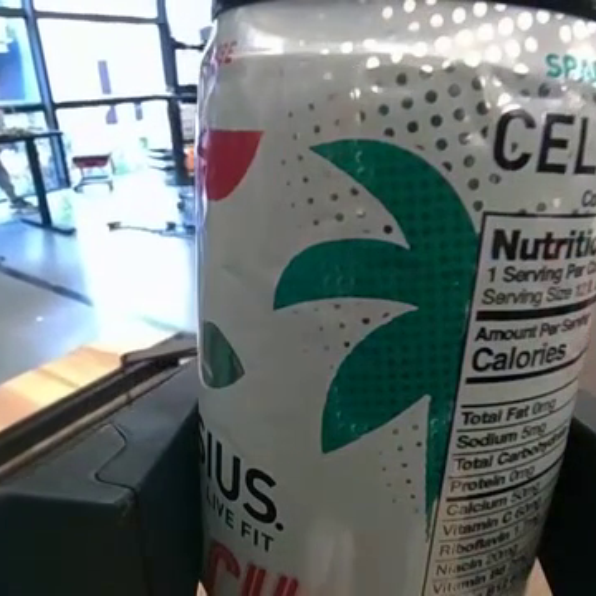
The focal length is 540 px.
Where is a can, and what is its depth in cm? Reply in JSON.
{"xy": [416, 131], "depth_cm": 5.2}
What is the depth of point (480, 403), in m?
0.061
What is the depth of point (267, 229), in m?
0.057
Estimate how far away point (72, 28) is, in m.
4.098
